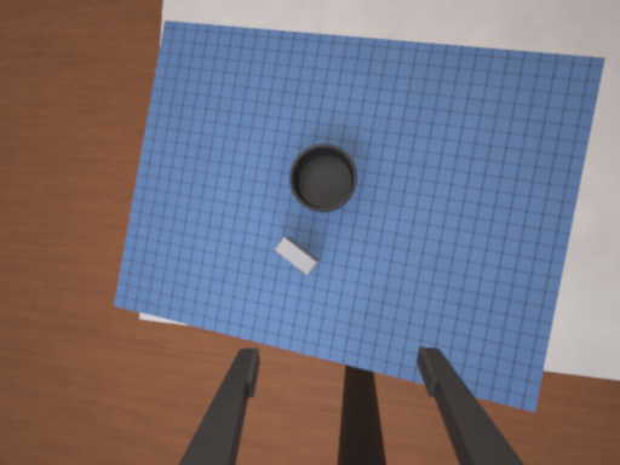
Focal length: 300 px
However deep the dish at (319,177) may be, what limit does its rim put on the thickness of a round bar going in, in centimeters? 7 cm
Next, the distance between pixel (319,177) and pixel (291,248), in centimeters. 10 cm
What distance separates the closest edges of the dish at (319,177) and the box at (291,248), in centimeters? 4 cm
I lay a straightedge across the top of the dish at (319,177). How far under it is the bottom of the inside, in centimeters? 3 cm
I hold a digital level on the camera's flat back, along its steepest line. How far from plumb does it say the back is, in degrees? 81°
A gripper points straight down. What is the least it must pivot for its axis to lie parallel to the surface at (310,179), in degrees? 90°
